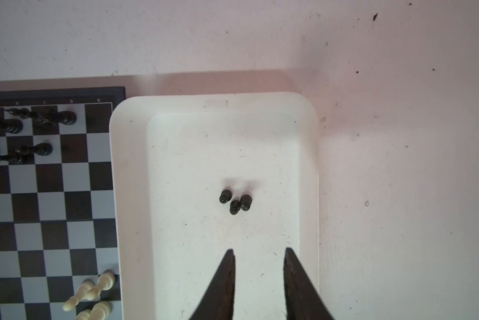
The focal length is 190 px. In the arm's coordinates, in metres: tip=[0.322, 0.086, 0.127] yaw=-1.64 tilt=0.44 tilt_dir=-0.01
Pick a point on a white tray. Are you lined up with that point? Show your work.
White tray: at (191, 145)
Going straight down, the gripper lands at: (258, 197)
Offset right in the image ≈ -0.073 m
Offset up in the image ≈ 0.054 m
Image right, in the arm's axes = (cos(yaw), sin(yaw)) = (cos(-1.64), sin(-1.64)) = (-0.069, -0.998)
Image up, in the arm's axes = (-sin(yaw), cos(yaw)) = (0.998, -0.069)
Move = offset right × image right + offset up × image up = -0.073 × (-0.069, -0.998) + 0.054 × (0.998, -0.069) = (0.059, 0.069) m
New position = tip + move = (0.322, 0.086) + (0.059, 0.069) = (0.381, 0.155) m
Length of the move = √(0.059² + 0.069²) = 0.091 m
Lined up (within 0.02 m)? 0.091 ≥ 0.02, so no
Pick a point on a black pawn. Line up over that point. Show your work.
Black pawn: at (41, 148)
Going straight down, the gripper lands at: (258, 197)
Offset right in the image ≈ -0.210 m
Offset up in the image ≈ 0.051 m
Image right, in the arm's axes = (cos(yaw), sin(yaw)) = (cos(-1.64), sin(-1.64)) = (-0.069, -0.998)
Image up, in the arm's axes = (-sin(yaw), cos(yaw)) = (0.998, -0.069)
Move = offset right × image right + offset up × image up = -0.210 × (-0.069, -0.998) + 0.051 × (0.998, -0.069) = (0.065, 0.206) m
New position = tip + move = (0.322, 0.086) + (0.065, 0.206) = (0.387, 0.292) m
Length of the move = √(0.065² + 0.206²) = 0.216 m
Already lined up (within 0.02 m)? 0.216 ≥ 0.02, so no
